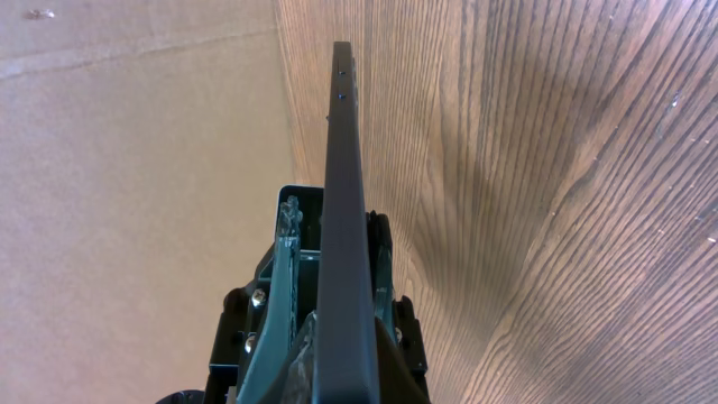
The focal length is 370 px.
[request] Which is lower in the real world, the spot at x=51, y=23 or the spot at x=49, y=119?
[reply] The spot at x=51, y=23.
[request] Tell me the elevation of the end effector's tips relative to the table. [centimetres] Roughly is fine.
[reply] About 22 cm.
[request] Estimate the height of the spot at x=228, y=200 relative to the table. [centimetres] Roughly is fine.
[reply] About 12 cm.
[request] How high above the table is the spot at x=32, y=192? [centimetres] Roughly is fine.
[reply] About 31 cm.
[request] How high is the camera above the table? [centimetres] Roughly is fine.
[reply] About 25 cm.
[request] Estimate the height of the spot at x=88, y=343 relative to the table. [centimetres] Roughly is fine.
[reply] About 36 cm.
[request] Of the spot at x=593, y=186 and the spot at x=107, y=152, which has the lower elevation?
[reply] The spot at x=593, y=186.
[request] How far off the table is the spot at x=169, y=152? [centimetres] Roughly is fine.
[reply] About 17 cm.
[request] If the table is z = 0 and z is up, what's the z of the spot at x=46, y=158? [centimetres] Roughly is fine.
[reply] About 28 cm.
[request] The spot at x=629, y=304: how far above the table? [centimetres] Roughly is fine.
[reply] About 0 cm.
